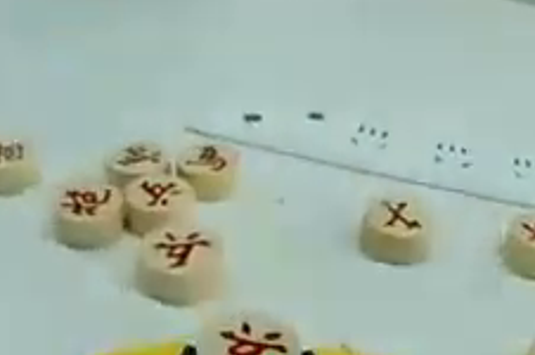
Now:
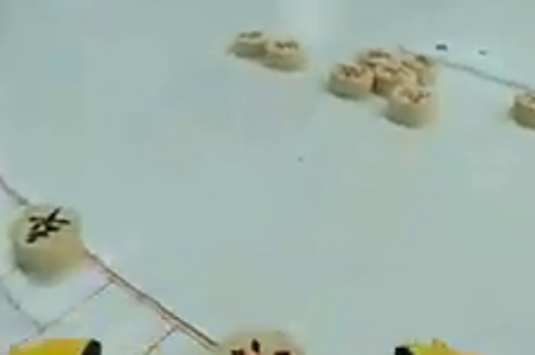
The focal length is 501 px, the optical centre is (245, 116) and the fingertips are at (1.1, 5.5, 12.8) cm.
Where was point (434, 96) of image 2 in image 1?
[231, 219]
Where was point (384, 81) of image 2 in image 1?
[139, 214]
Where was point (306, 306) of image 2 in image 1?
out of view
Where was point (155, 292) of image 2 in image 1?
out of view
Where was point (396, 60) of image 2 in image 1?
[168, 163]
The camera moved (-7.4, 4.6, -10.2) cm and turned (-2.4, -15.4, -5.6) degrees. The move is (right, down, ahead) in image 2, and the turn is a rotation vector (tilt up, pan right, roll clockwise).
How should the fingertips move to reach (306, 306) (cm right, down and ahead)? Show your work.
Match in image 1: out of view, so can't triangulate
Estimated depth ~ 15.0 cm
Right of the camera ~ 2.0 cm
Down from the camera ~ 6.0 cm
From the fingertips = (right, down, depth) - fingertips = (2.0, 6.0, 15.0) - (1.1, 5.5, 12.8) = (0.9, 0.5, 2.2) cm
Would the fingertips close on that exact spot? no
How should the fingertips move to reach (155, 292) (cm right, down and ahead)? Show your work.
Match in image 1: out of view, so can't triangulate
Estimated depth ~ 15.4 cm
Right of the camera ~ -2.9 cm
Down from the camera ~ 5.7 cm
From the fingertips = (right, down, depth) - fingertips = (-2.9, 5.7, 15.4) - (1.1, 5.5, 12.8) = (-4.0, 0.2, 2.6) cm
Would the fingertips close on that exact spot? no
